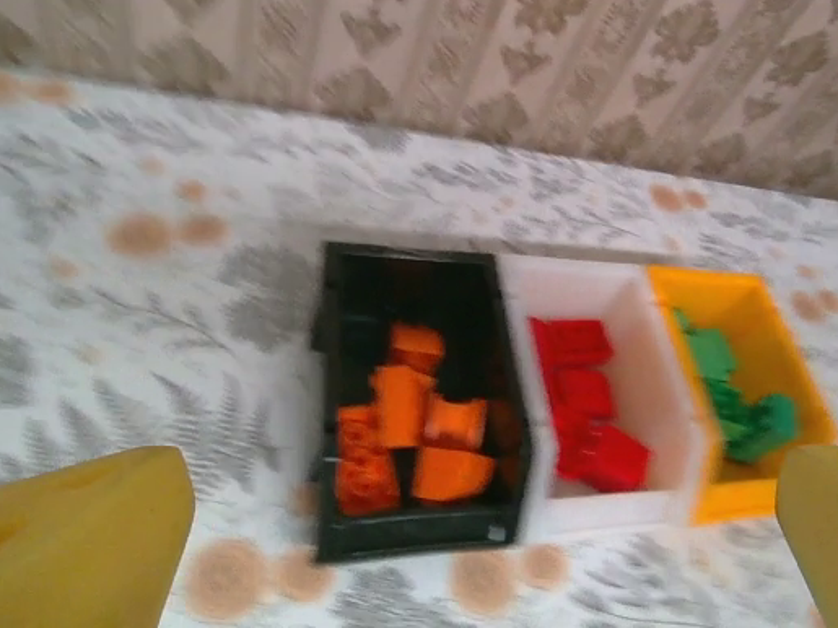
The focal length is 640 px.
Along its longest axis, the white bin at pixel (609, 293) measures 18.0 cm.
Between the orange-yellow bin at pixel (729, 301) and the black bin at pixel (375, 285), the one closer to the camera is the black bin.
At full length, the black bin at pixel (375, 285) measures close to 18.0 cm.
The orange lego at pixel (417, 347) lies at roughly 42.8 cm from the camera.
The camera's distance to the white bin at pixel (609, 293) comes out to 48.8 cm.
